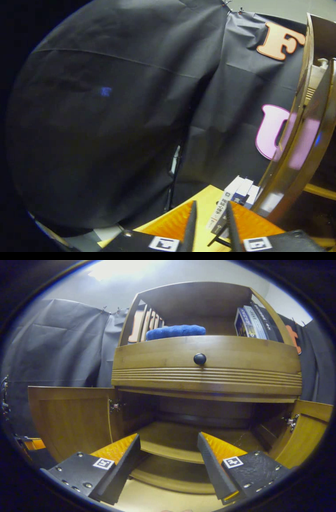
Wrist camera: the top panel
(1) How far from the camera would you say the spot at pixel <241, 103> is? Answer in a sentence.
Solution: I'd say 22 in.
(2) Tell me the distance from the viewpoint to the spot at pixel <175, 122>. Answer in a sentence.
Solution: The camera is 21 in from the spot at pixel <175, 122>.
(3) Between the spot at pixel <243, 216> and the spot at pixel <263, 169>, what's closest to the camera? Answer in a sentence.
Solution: That would be the spot at pixel <243, 216>.
